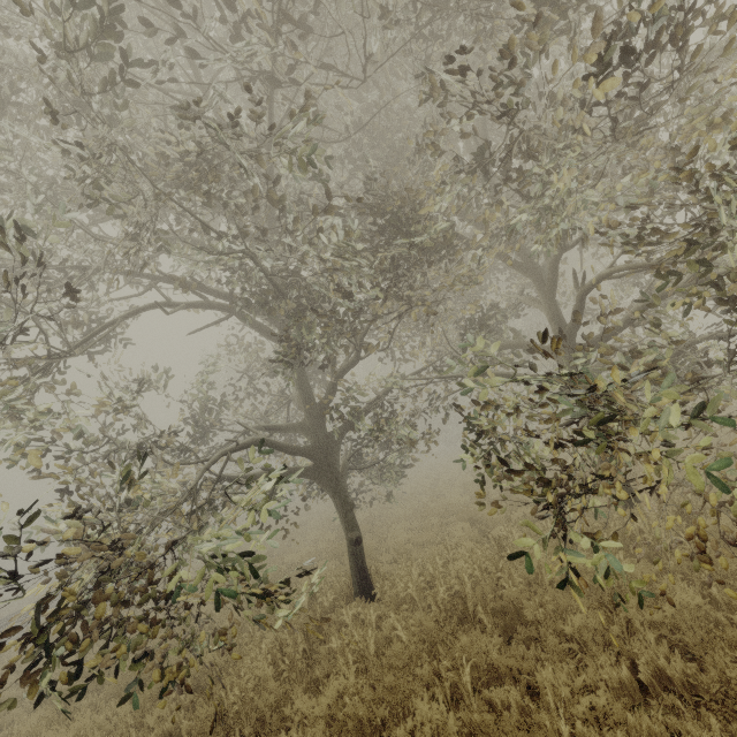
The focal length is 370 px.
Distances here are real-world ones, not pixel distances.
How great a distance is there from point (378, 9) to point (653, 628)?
28.6ft

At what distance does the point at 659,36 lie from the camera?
10.3 ft

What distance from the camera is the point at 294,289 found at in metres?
7.01

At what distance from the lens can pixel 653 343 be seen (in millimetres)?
4773

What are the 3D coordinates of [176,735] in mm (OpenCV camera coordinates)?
(-2963, 5669, 5695)

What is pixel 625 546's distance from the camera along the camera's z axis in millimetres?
6430

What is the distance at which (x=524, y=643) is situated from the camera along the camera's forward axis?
5.21 meters

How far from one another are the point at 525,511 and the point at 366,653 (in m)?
5.60

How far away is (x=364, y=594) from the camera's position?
764 cm

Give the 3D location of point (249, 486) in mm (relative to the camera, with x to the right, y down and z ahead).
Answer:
(-1455, 1441, 4500)

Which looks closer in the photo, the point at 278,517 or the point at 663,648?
the point at 278,517

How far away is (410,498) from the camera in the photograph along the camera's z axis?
17062mm

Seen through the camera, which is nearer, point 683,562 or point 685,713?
point 685,713

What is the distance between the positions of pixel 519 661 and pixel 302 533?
14806 millimetres

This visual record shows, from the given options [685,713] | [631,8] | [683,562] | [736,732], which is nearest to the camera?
[631,8]

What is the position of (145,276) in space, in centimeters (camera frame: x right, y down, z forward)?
(-472, -194, 781)

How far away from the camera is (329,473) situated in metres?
8.37

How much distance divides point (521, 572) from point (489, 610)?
1.42 m

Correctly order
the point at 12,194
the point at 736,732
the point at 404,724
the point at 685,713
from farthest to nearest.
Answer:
1. the point at 12,194
2. the point at 404,724
3. the point at 685,713
4. the point at 736,732

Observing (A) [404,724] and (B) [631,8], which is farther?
(A) [404,724]

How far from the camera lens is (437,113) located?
332 inches

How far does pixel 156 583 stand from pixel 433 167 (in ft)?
26.6

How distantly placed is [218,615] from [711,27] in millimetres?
13184
